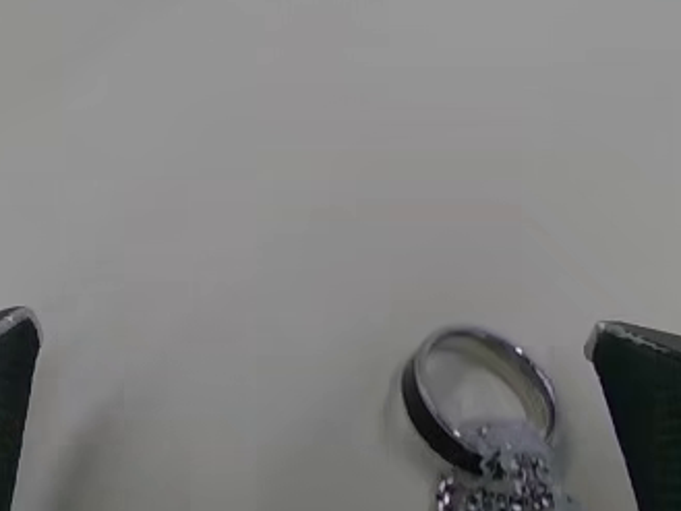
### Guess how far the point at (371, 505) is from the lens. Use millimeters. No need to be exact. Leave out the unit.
105

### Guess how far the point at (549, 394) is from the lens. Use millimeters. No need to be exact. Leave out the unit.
113

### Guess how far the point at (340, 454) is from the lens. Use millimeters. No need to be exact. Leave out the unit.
109

